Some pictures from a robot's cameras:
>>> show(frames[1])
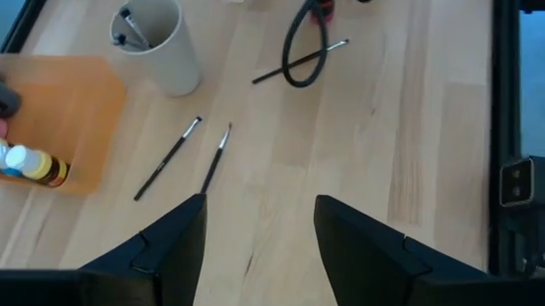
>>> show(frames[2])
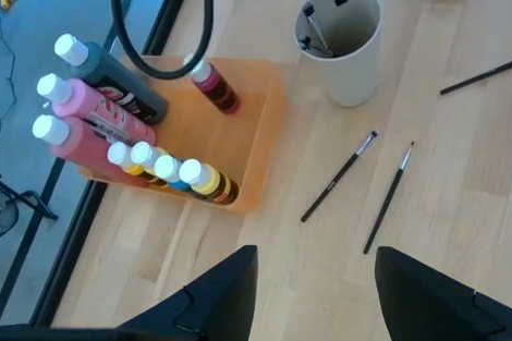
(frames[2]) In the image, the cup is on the right.
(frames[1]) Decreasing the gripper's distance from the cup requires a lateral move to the left.
